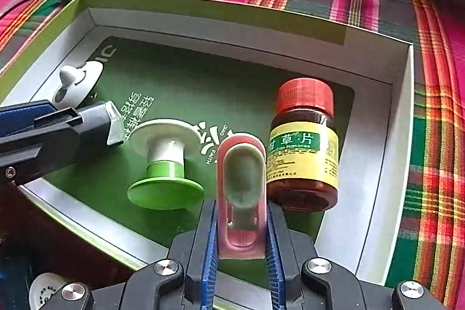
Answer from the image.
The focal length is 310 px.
To slide the spool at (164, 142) until it touches the bottle at (304, 140), which way, right or left, must the spool be pushed as seen in the image?
(A) left
(B) right
(B)

If I tell someone standing where the camera is to look left of the spool to find the bottle at (304, 140), is that correct advice?
(A) yes
(B) no
(B)

